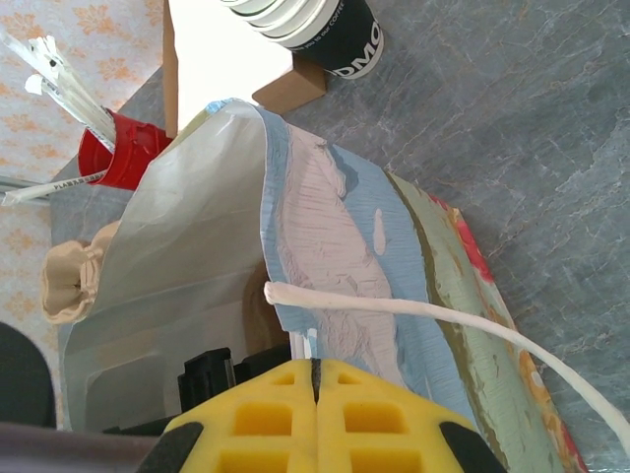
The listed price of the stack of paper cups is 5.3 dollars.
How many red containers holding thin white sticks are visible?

There is one such red container.

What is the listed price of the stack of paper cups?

5.3 dollars

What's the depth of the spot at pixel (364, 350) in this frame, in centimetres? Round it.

12

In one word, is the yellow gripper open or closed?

Closed

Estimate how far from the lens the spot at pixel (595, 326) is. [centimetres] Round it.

26

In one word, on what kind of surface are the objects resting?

Countertop

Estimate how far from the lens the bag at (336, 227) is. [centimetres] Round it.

13

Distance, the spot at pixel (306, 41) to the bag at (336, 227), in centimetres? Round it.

24

